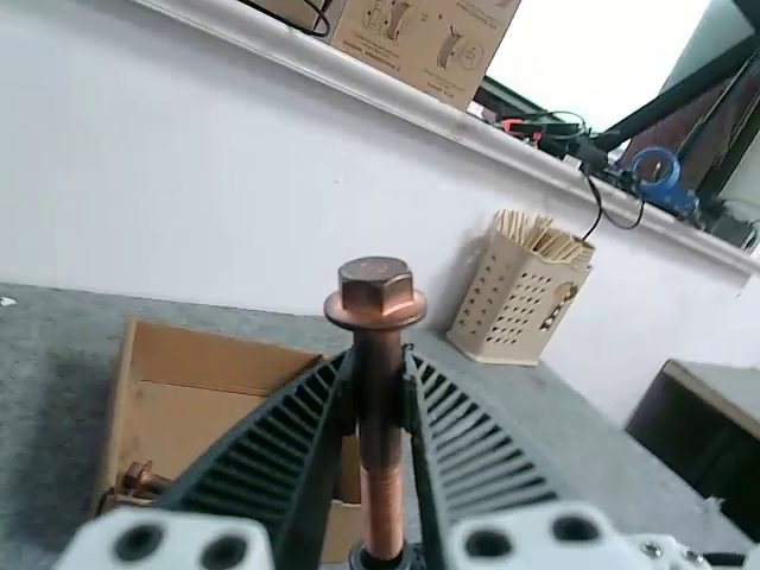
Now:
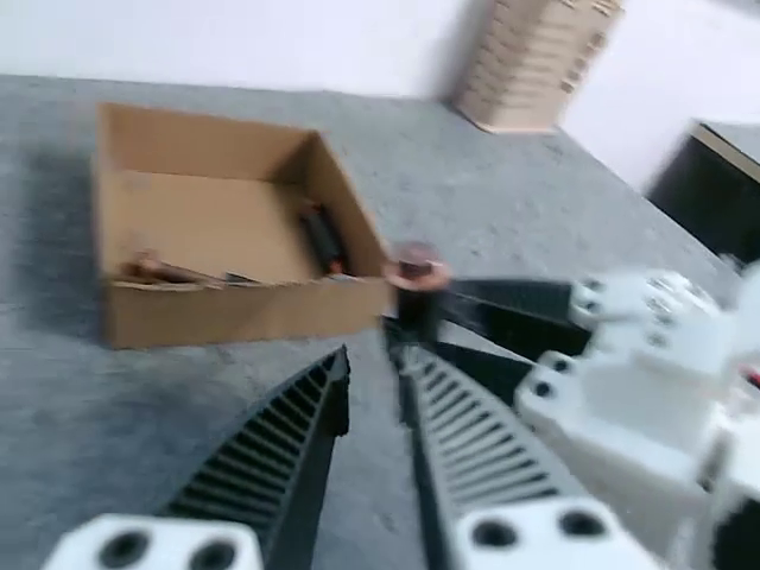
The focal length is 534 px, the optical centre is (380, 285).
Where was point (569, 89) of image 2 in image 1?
[548, 327]
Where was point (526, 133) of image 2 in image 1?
[511, 364]
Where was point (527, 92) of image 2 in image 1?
[513, 329]
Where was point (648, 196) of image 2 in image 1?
[629, 429]
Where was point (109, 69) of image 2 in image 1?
[141, 287]
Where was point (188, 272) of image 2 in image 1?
hidden
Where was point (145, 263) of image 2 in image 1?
[141, 475]
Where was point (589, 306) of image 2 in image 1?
hidden
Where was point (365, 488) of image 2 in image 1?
out of view
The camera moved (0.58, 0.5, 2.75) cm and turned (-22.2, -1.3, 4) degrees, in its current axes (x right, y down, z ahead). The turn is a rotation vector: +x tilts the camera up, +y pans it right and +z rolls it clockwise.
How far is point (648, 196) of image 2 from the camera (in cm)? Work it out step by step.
Match in image 1: (629, 429)
Lens distortion: small
Without the rotation = (629, 429) rotated by (22.2, 1.3, -4) degrees = (641, 201)
Shift in x = 641 - 648 = -7 px, too small to triangulate
Depth by eye ≈ 114.5 cm
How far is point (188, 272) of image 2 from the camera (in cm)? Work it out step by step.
Match in image 1: hidden, so can't triangulate
Depth by eye ≈ 30.0 cm
